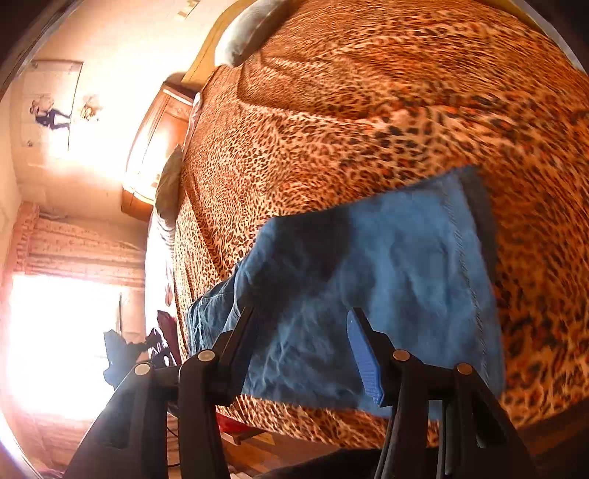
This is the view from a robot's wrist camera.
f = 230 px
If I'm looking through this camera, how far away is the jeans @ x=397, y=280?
Maybe 19.1 centimetres.
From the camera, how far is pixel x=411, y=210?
19.0 centimetres or so.
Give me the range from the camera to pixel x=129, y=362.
It's 45.9 centimetres away.
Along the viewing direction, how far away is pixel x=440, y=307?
Depth: 15.6 centimetres.
